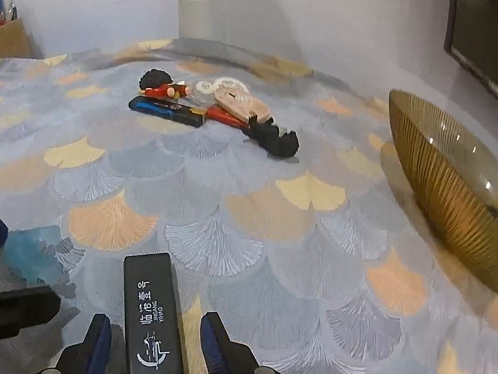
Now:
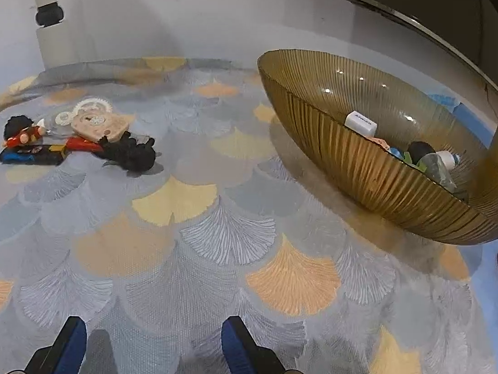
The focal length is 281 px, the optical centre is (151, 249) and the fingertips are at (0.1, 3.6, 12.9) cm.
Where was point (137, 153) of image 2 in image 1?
[285, 140]
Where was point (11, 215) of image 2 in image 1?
[149, 157]
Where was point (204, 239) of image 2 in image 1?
[337, 230]
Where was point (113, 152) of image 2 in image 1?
[257, 132]
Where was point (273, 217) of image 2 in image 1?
[386, 230]
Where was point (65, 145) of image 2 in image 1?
[205, 111]
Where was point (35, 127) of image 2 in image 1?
[180, 85]
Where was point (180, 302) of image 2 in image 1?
[319, 275]
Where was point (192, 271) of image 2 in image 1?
[329, 252]
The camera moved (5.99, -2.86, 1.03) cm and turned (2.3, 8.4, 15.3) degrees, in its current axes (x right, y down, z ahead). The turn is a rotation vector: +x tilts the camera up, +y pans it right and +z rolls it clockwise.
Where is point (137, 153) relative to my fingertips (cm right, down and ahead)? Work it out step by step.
Match in image 1: (285, 140)
Lens distortion: too large to triangulate
Depth by eye ≈ 19.5 cm
Right of the camera ≈ -1.1 cm
Down from the camera ≈ -7.0 cm
Offset = (right, down, depth) - fingertips = (-1.1, -7.0, 19.5) - (0.1, 3.6, 12.9) = (-1.2, -10.6, 6.6) cm
Between the fingers? no
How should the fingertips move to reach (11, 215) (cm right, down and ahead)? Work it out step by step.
Match in image 1: (149, 157)
Lens distortion: too large to triangulate
Depth by eye ≈ 19.5 cm
Right of the camera ≈ -10.8 cm
Down from the camera ≈ -2.7 cm
Offset = (right, down, depth) - fingertips = (-10.8, -2.7, 19.5) - (0.1, 3.6, 12.9) = (-10.9, -6.3, 6.6) cm
Between the fingers? no
